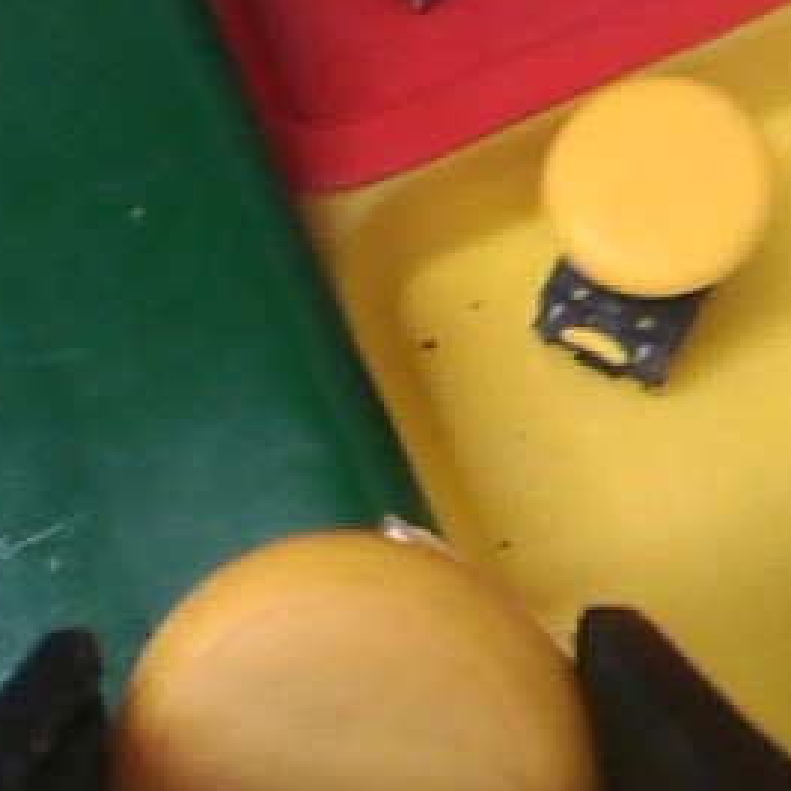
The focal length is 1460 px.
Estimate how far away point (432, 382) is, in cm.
31.8
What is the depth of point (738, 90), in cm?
31.5
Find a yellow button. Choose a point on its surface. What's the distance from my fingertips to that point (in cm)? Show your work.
Where the fingertips would meet: at (365, 738), depth ≈ 11.7 cm
Yellow button: at (655, 179), depth ≈ 24.6 cm
Forward = object depth - fingertip depth = 24.6 - 11.7 = 12.9 cm
Right of the fingertips ≈ 5.2 cm
Down from the fingertips ≈ -5.8 cm
Total distance = √(forward² + right² + down²) = √(12.9² + 5.2² + (-5.8)²) = 15.1 cm
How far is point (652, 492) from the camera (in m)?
0.307
